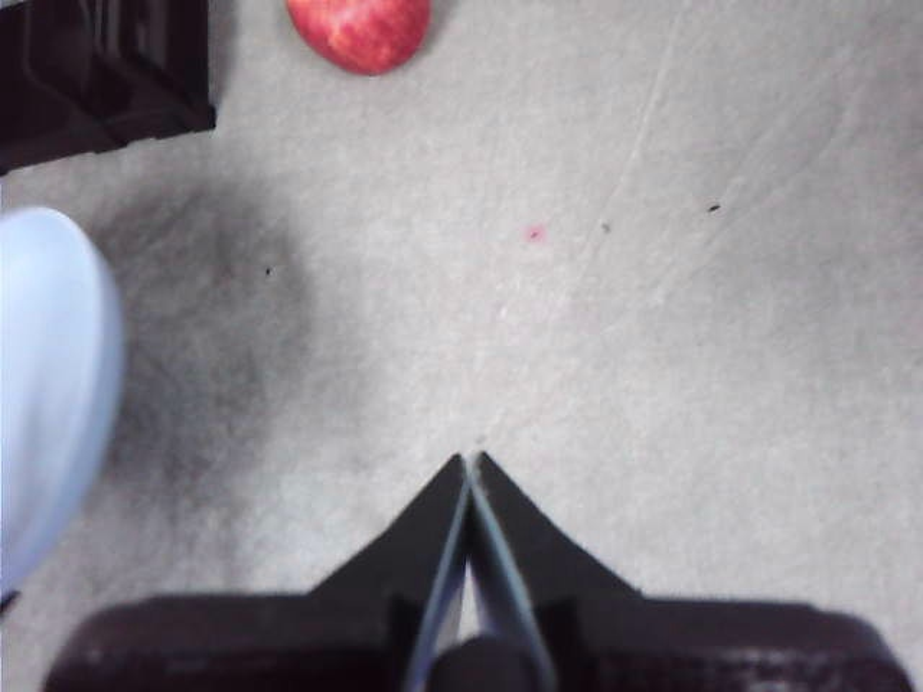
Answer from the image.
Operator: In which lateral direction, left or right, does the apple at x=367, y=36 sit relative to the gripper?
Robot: Left.
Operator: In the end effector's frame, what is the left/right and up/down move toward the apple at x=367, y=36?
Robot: Left 5.5 centimetres / up 9.9 centimetres.
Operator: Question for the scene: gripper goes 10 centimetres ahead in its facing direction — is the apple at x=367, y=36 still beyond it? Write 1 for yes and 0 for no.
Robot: 1
